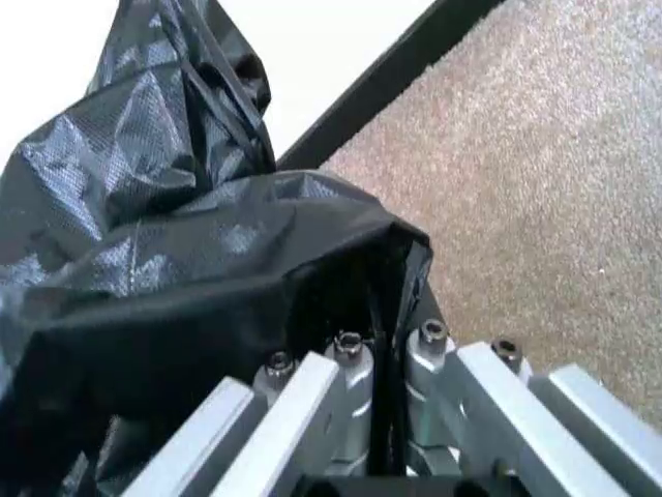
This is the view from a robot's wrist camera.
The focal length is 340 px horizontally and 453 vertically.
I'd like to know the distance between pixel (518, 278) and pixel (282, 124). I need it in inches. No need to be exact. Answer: Around 13 inches
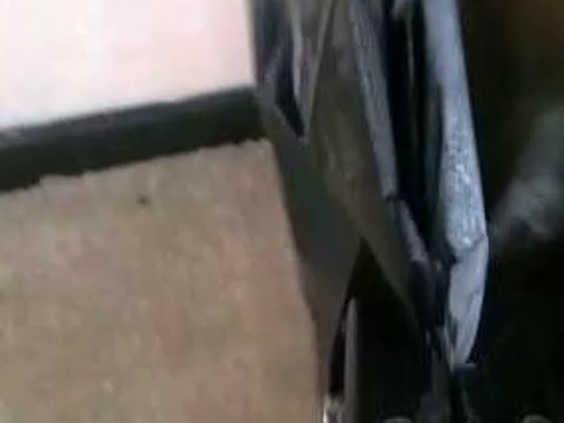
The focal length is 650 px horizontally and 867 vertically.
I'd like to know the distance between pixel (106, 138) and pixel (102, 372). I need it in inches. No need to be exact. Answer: Around 6 inches
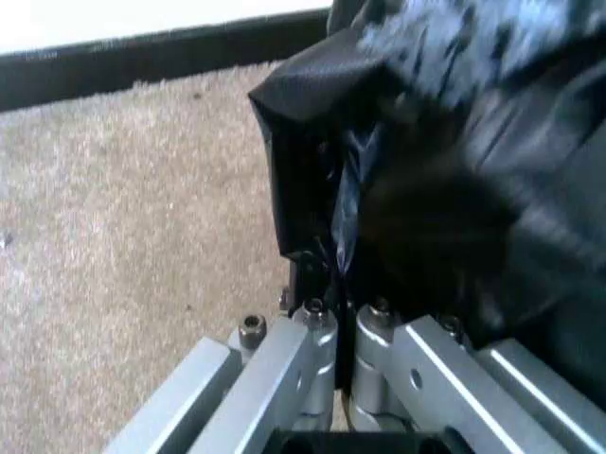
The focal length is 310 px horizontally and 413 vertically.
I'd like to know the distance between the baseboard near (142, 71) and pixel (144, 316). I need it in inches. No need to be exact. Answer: Around 9 inches
